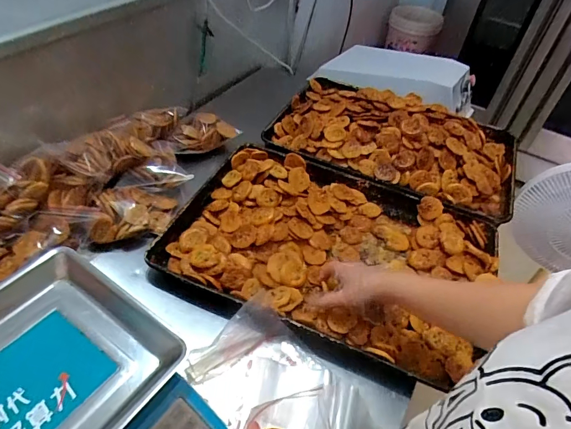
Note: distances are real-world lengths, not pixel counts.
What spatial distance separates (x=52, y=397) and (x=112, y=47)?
2.380 ft

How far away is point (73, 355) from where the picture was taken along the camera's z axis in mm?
490

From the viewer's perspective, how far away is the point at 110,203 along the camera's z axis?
0.749m

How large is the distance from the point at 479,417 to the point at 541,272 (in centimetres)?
113.4

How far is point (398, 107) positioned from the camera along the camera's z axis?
95.7cm

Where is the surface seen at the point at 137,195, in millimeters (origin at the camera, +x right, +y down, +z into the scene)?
(-300, -38, 790)

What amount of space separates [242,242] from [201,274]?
0.100 metres

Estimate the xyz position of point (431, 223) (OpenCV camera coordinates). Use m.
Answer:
(0.315, 0.020, 0.843)

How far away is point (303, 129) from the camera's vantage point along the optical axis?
985mm

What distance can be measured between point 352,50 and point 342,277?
43.78 inches

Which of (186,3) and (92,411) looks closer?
(92,411)

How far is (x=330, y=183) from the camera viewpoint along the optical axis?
915mm

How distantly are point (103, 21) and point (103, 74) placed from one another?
5.88 inches

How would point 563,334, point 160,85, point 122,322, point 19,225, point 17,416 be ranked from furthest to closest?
1. point 160,85
2. point 19,225
3. point 122,322
4. point 17,416
5. point 563,334

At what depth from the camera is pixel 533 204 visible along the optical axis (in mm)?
967

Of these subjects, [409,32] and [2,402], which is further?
[409,32]

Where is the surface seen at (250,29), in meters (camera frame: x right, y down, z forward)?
(-0.101, -0.528, 1.118)

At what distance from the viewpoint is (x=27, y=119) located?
74.3 centimetres

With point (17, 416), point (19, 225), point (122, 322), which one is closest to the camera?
point (17, 416)

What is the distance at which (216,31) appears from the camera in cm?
108.1

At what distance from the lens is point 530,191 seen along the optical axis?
961 millimetres

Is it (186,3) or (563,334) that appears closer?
(563,334)

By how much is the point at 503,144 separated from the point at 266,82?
781 millimetres
